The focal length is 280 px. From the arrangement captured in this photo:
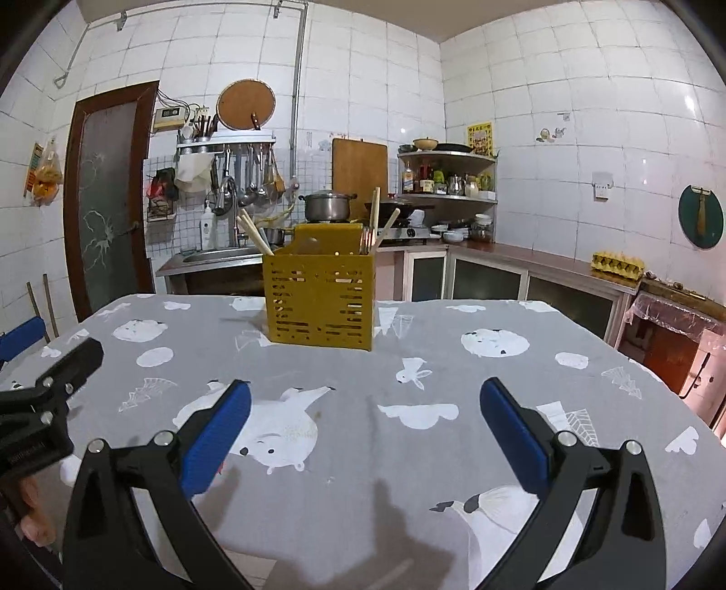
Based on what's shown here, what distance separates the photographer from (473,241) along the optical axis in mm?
1817

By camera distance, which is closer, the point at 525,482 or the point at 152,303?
the point at 525,482

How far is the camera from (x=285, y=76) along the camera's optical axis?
4.415ft

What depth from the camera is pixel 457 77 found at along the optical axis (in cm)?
177.3

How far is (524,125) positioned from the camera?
1438mm

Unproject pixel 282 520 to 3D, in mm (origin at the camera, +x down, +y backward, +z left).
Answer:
(147, -135, 54)

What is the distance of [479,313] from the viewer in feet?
1.597

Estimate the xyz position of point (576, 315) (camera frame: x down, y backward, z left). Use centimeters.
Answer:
(7.7, -99.1, -95.9)

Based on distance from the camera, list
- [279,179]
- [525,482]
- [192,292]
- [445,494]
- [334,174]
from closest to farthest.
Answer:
[525,482] → [445,494] → [192,292] → [279,179] → [334,174]

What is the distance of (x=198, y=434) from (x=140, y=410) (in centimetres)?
24.7

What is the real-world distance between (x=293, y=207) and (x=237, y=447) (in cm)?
162.1

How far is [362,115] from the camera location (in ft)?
5.549

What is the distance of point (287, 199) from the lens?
1594 millimetres

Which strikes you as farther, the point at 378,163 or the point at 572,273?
the point at 378,163

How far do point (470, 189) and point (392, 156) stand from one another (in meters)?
0.620

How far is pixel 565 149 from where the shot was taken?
1.237m

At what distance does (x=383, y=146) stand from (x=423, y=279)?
1.044 metres
